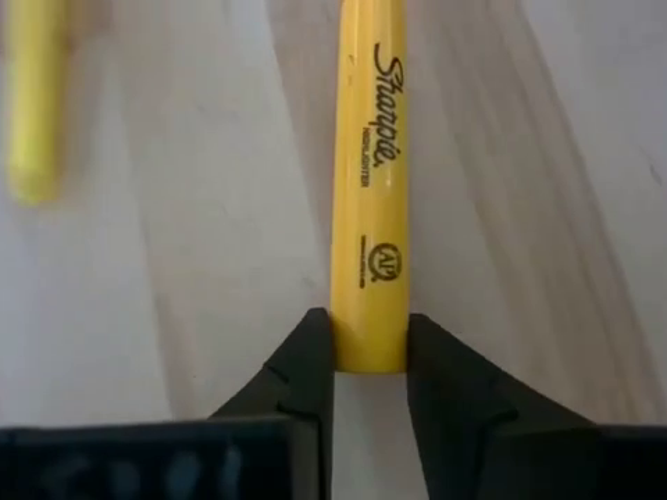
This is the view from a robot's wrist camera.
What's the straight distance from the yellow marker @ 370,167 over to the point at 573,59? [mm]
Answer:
The distance separating the yellow marker @ 370,167 and the point at 573,59 is roughly 71 mm.
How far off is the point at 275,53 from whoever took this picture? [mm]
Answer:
The distance between the lens and the point at 275,53 is 124 mm.
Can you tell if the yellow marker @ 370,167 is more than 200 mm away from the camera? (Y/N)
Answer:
N
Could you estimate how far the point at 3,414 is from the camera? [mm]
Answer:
The estimated depth of the point at 3,414 from the camera is 106 mm.
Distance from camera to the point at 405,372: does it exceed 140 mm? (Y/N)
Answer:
N
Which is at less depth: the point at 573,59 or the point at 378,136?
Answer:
Of the point at 573,59 and the point at 378,136, the camera is closer to the point at 378,136.
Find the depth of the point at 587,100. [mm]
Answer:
The z-distance from the camera to the point at 587,100 is 122 mm.
